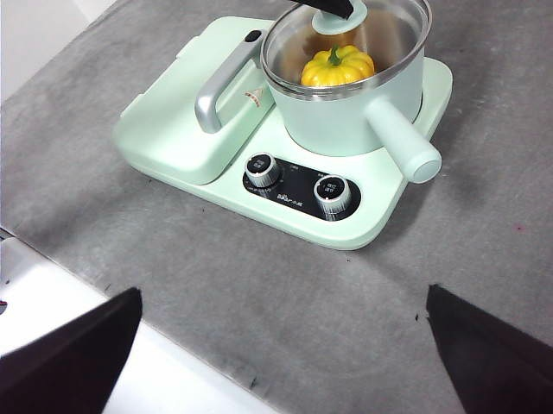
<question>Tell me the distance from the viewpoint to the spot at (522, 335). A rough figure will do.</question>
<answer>9 cm</answer>
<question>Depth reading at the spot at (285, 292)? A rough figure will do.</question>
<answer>40 cm</answer>
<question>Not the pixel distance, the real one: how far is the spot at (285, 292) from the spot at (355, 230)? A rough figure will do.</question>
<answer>10 cm</answer>
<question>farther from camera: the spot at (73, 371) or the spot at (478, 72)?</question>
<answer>the spot at (478, 72)</answer>
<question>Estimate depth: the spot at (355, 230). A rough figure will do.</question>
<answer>36 cm</answer>
